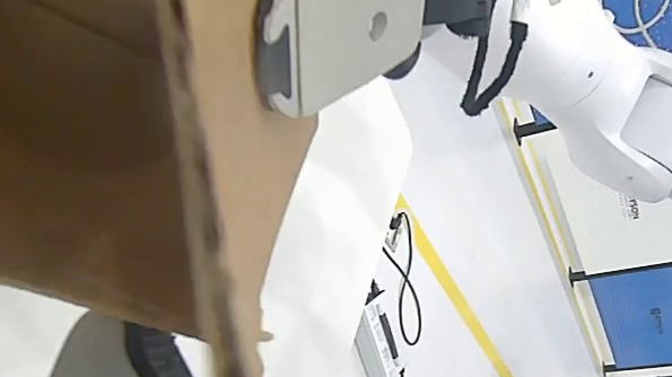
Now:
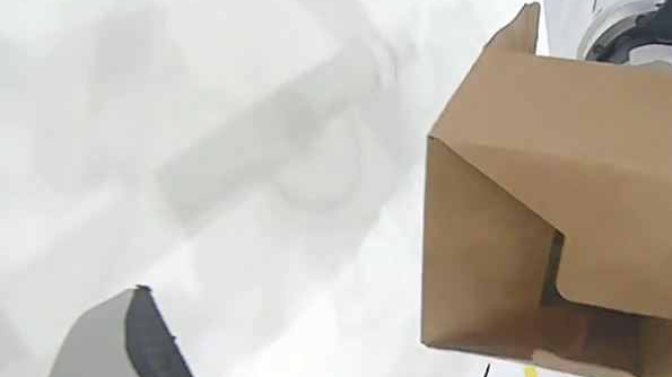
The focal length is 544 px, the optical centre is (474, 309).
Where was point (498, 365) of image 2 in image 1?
[428, 316]
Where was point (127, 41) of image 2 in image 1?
out of view
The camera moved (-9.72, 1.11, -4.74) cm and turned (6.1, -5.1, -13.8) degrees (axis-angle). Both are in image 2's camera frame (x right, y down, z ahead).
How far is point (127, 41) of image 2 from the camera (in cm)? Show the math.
Match in image 1: out of view, so can't triangulate
Depth ~ 19.8 cm
